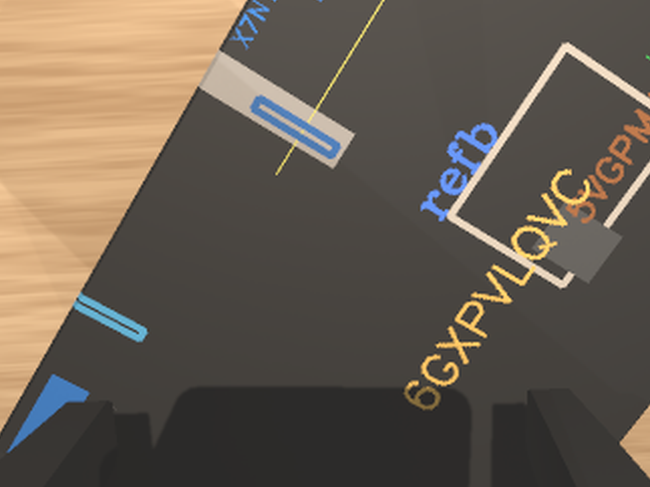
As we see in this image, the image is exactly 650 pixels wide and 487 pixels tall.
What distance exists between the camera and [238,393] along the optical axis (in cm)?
16.2

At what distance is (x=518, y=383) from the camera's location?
15.8 cm

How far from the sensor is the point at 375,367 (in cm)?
15.9

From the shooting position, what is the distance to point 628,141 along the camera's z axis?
0.461 ft

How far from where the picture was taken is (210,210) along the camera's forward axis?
0.149m

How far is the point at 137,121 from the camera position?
23.7cm
